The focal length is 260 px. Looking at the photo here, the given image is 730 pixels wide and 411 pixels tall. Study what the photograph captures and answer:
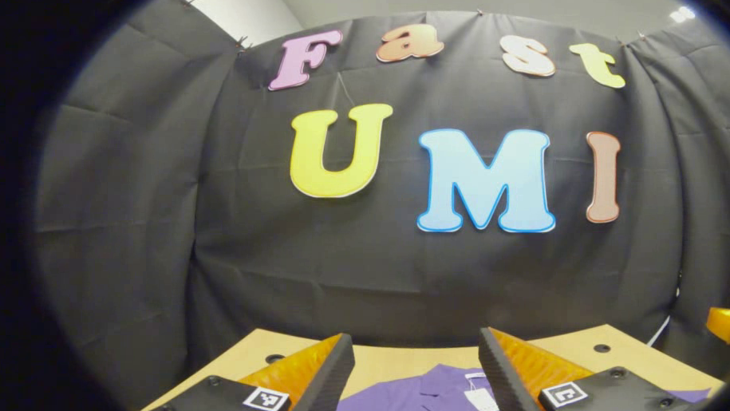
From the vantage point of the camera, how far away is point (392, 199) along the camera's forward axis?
0.734 m

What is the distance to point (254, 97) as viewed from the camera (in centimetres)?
108.3

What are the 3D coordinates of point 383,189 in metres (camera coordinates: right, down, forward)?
(0.053, -0.053, 0.748)

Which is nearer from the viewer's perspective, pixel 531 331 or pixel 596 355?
pixel 596 355

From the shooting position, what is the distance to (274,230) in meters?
0.877

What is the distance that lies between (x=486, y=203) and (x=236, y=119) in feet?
3.825

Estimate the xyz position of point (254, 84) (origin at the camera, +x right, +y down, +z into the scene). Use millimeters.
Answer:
(-619, -721, 1125)

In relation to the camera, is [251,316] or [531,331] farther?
[251,316]

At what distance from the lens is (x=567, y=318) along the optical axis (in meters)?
0.541

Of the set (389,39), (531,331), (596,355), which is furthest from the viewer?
(389,39)

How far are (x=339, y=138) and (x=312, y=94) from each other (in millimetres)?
319

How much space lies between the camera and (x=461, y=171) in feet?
2.182

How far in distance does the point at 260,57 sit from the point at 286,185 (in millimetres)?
1011

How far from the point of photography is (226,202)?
3.187 ft

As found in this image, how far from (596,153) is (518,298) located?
0.604m

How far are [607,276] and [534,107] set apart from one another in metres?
0.702

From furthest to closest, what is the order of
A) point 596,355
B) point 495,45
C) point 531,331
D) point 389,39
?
1. point 389,39
2. point 495,45
3. point 531,331
4. point 596,355

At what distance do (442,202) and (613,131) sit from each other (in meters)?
0.753

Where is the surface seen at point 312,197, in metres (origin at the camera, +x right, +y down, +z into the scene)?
(-0.179, -0.031, 0.848)

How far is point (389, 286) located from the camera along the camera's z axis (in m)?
0.693

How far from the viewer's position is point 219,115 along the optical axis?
112.5 cm

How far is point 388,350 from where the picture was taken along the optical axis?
23.64 inches

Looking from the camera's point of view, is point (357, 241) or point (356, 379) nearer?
point (356, 379)
